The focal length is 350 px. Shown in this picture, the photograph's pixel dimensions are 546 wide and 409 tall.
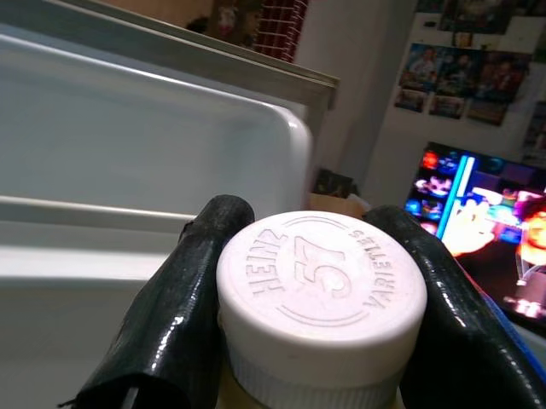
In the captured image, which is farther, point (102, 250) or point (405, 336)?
point (102, 250)

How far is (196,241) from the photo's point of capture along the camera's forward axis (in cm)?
7.0

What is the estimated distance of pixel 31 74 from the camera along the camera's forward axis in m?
0.216

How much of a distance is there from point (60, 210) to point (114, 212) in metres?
0.026

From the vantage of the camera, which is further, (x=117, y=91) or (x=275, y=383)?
(x=117, y=91)

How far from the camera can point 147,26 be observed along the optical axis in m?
0.248

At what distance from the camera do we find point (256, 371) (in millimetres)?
58

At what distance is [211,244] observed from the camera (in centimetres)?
7.0

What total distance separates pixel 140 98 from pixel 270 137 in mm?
101

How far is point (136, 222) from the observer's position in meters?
0.198

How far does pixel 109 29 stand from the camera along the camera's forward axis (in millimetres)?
238

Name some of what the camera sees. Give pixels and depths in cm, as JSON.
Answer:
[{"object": "white Heinz cap", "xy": [321, 281], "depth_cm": 6.1}]

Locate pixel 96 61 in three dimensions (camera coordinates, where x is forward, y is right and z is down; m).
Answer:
(0.225, -0.115, -0.091)

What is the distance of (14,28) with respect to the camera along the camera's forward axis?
8.55 inches

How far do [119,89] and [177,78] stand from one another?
4.7cm

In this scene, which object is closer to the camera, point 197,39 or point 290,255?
point 290,255

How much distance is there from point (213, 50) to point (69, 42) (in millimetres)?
99

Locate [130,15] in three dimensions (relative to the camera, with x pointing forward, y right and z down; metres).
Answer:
(0.241, -0.099, -0.130)
